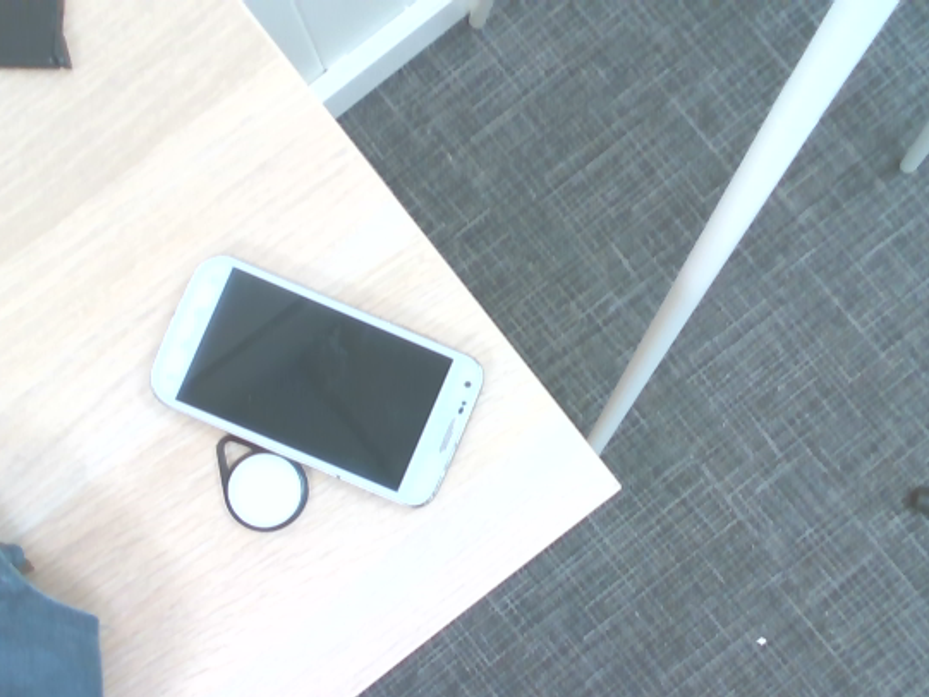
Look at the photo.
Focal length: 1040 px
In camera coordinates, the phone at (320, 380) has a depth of 43.9 centimeters.
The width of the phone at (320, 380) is 7.0 centimeters.
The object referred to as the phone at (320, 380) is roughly 13.1 centimeters long.
